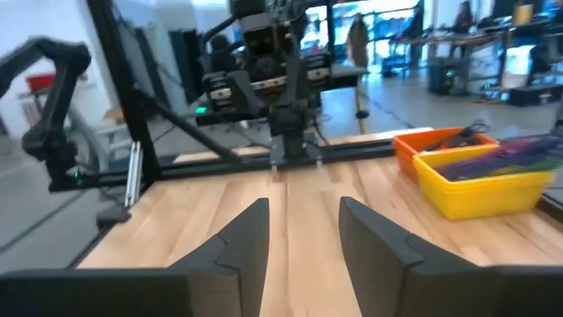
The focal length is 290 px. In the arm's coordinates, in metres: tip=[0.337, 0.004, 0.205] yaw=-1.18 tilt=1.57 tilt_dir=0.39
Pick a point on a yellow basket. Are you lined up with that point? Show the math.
Yellow basket: pixel (507, 194)
Going straight down, the gripper lands: below the picture
Error right in the picture ≈ 0.301 m
Error up in the picture ≈ 0.270 m
Picture right, in the arm's axes = (cos(yaw), sin(yaw)) = (cos(-1.18), sin(-1.18)) = (0.381, -0.925)
Picture up, in the arm's axes = (-sin(yaw), cos(yaw)) = (0.925, 0.381)
Move = error right × picture right + error up × picture up = 0.301 × (0.381, -0.925) + 0.270 × (0.925, 0.381) = (0.364, -0.176) m
Target = tip + move = (0.337, 0.004) + (0.364, -0.176) = (0.701, -0.172) m
Distance to move = √(0.364² + (-0.176)²) = 0.404 m
Lined up (within 0.02 m)? 0.404 ≥ 0.02, so no
